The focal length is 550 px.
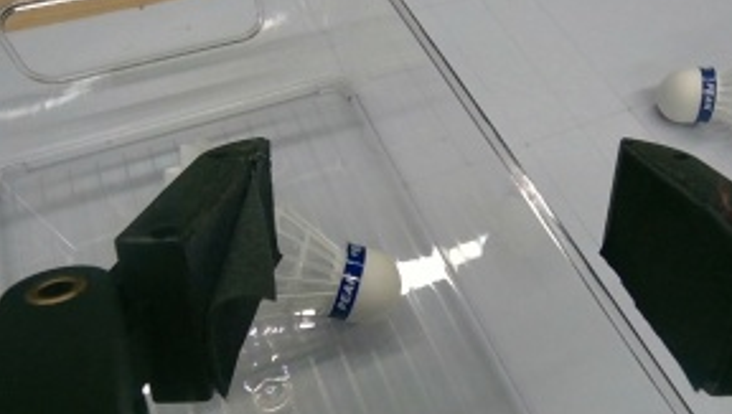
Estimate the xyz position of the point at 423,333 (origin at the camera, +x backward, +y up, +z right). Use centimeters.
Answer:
(-19.8, -4.6, 2.1)

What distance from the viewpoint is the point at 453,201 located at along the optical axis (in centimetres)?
23.0

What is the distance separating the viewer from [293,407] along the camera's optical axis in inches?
7.24

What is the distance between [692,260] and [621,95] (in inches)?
8.22

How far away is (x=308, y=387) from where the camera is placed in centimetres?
18.8

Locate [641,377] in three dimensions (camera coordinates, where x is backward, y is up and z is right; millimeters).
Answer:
(-190, -62, 100)

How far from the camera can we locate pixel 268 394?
0.186 metres

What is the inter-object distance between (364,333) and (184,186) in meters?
0.120

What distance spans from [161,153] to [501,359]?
0.529 ft

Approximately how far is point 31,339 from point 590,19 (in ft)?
1.002

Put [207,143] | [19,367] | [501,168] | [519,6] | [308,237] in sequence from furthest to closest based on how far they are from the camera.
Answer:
[519,6]
[207,143]
[308,237]
[501,168]
[19,367]

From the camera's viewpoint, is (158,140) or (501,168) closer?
(501,168)

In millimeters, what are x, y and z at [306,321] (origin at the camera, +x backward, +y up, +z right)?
(-200, -41, -21)

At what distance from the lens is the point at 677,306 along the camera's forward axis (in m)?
0.085

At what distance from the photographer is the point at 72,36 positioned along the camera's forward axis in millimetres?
276

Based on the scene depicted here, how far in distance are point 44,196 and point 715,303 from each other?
232mm

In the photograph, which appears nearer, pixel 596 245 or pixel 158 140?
pixel 596 245

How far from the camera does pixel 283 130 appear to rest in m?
0.249

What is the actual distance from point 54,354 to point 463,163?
196 millimetres

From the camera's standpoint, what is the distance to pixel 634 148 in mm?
97

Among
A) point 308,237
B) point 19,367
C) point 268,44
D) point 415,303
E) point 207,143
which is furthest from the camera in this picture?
point 268,44

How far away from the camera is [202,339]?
80mm

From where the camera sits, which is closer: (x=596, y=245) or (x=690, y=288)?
(x=690, y=288)
